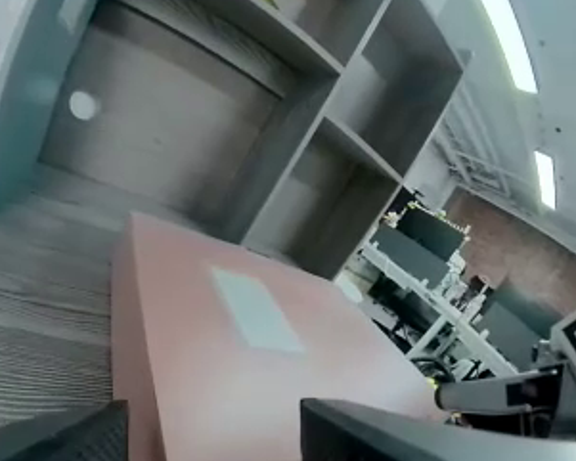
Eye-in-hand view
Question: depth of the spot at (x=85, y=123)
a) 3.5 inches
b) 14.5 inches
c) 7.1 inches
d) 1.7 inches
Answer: b

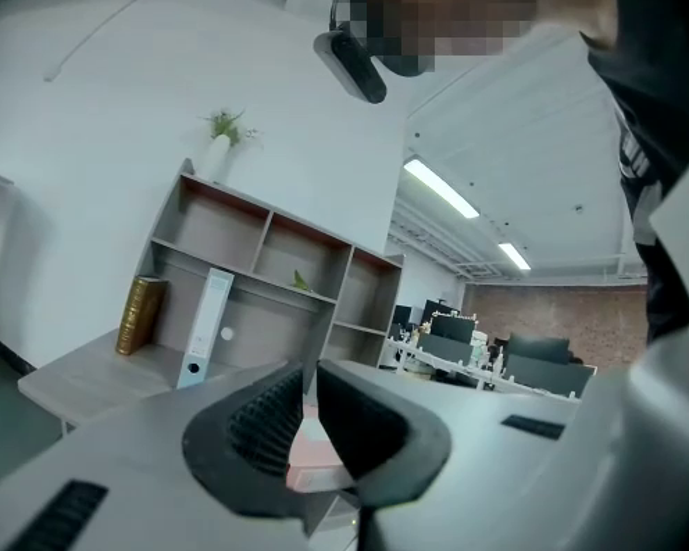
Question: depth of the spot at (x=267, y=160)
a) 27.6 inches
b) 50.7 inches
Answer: a

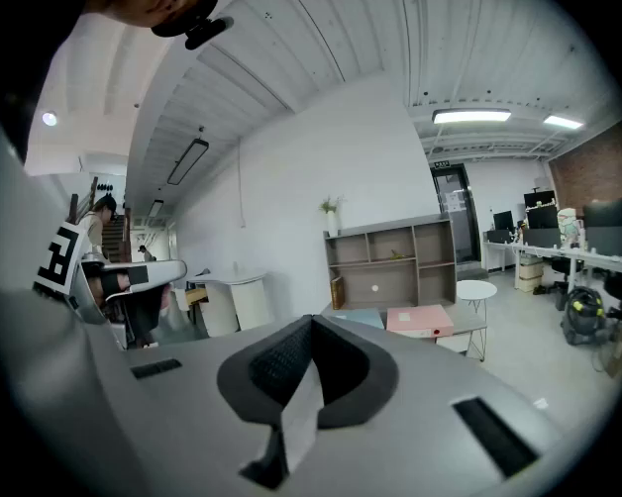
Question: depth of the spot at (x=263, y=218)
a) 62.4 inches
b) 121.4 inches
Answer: a

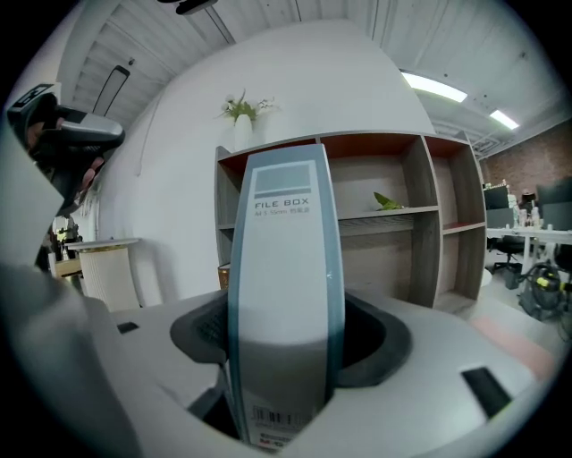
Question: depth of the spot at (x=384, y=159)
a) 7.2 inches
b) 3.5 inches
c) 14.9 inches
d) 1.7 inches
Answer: c

